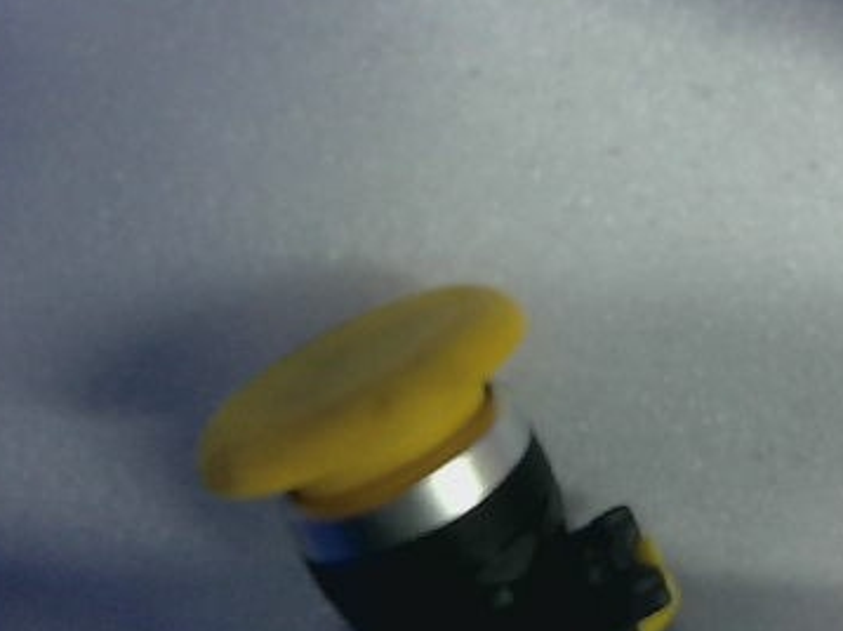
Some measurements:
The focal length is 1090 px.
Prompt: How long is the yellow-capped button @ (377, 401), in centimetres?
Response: 4.3

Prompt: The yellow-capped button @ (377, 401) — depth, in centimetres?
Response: 11.5

